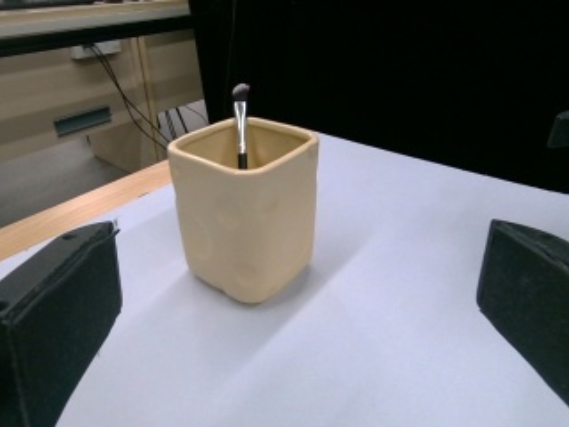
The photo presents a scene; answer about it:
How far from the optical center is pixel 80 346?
73 millimetres

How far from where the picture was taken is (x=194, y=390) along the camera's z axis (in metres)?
0.222

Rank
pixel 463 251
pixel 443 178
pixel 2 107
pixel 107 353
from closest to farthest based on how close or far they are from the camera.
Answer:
pixel 107 353, pixel 463 251, pixel 443 178, pixel 2 107

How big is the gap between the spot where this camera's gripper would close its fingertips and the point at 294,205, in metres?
0.144

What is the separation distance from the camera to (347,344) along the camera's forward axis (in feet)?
0.834

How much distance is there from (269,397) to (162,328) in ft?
0.293

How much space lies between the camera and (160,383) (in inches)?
8.87

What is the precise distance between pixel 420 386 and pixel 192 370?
5.32 inches

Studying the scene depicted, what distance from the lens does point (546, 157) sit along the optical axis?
3.161 feet

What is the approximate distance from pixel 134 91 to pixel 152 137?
0.684 ft

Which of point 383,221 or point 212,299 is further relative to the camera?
point 383,221

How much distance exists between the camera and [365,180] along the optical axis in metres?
0.448

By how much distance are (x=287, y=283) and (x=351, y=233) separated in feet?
0.292

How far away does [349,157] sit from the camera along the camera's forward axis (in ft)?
1.642

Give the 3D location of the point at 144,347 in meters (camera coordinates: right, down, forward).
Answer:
(-0.092, 0.088, 0.247)

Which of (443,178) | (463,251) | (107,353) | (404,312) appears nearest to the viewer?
(107,353)

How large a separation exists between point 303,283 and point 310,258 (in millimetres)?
20

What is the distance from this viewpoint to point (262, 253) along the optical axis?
24.9 centimetres

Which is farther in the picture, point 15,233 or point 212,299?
point 15,233

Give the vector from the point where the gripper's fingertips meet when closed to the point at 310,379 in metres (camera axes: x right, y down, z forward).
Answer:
(0.014, 0.092, 0.117)

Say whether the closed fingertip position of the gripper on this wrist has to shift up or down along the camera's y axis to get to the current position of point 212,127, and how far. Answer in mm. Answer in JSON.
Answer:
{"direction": "up", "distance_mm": 71}

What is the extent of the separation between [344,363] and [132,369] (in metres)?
0.131

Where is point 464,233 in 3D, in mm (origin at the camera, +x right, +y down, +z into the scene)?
(162, 18, 359)

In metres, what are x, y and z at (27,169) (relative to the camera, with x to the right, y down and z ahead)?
(-1.322, -0.224, 1.883)

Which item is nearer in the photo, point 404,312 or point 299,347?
point 299,347

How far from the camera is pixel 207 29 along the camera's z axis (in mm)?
1245

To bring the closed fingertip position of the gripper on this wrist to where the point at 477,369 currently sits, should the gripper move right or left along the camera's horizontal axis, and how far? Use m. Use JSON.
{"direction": "right", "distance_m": 0.114}
